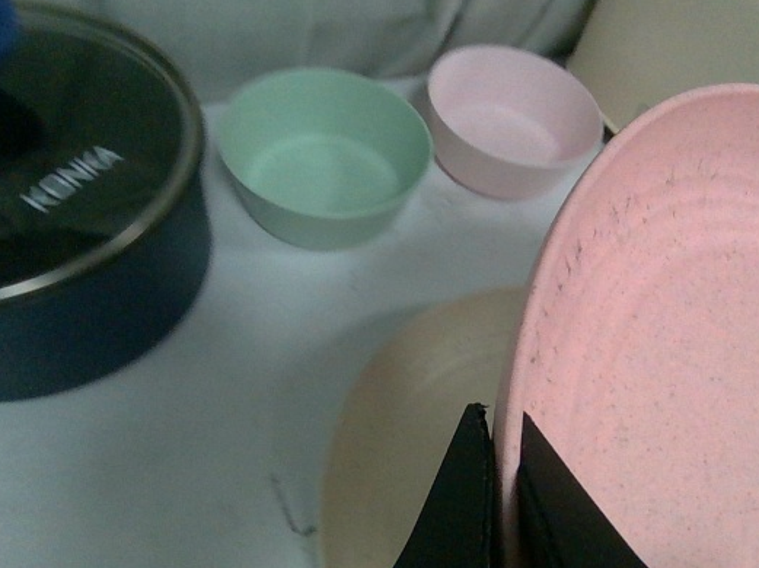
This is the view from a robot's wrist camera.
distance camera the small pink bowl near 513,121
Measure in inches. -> Around 17.2 inches
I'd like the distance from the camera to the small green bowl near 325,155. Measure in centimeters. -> Around 37.0 centimeters
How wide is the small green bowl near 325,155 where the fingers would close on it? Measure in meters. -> Around 0.117 meters
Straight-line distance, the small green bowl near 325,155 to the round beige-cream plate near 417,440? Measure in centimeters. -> Around 19.5 centimeters
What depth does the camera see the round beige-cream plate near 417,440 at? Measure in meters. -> Around 0.268 meters
